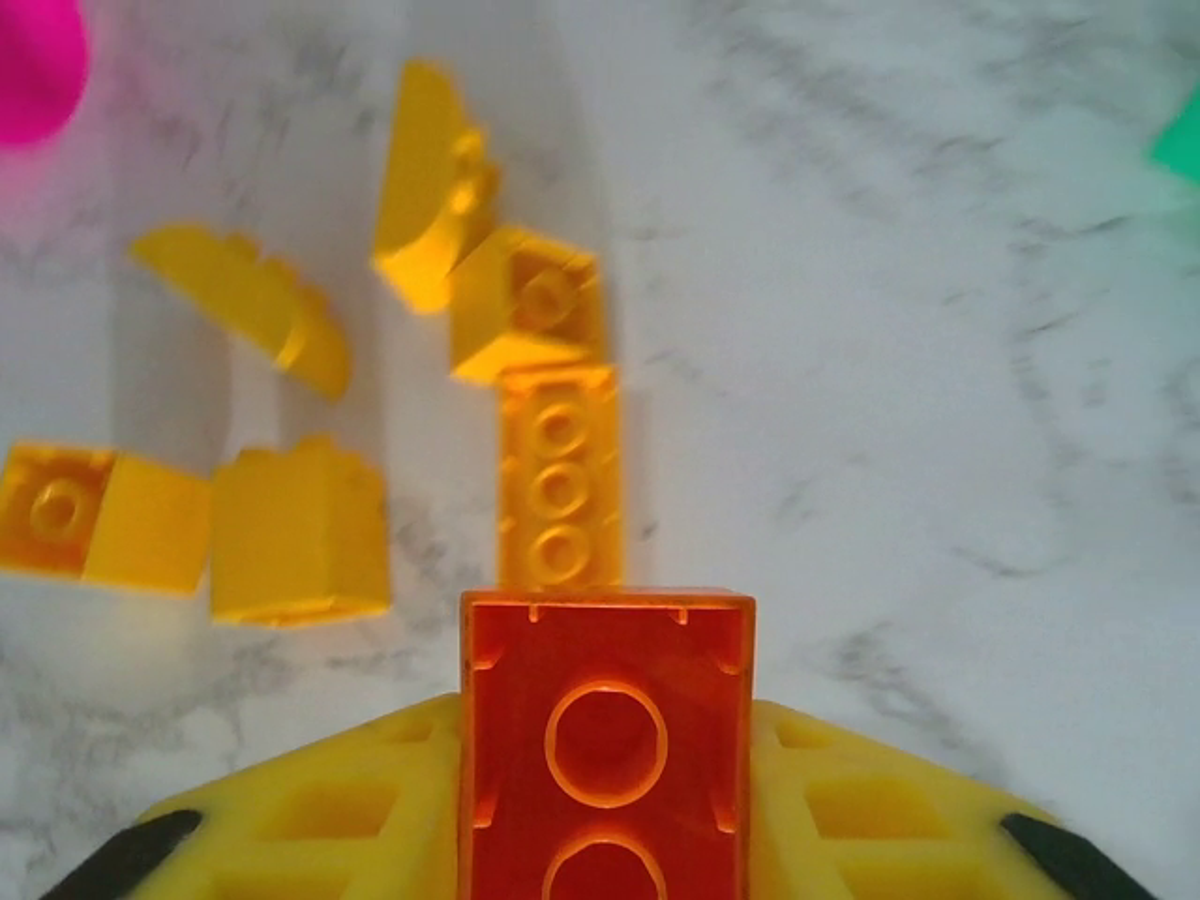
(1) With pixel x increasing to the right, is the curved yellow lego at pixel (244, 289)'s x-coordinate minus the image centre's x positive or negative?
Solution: Negative.
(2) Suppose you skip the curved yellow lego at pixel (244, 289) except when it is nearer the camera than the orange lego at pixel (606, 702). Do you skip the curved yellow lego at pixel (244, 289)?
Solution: Yes.
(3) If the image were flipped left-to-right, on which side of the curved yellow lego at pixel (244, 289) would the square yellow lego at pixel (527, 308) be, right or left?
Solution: Left.
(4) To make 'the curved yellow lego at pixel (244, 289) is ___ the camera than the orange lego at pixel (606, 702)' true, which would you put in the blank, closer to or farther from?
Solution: Farther from.
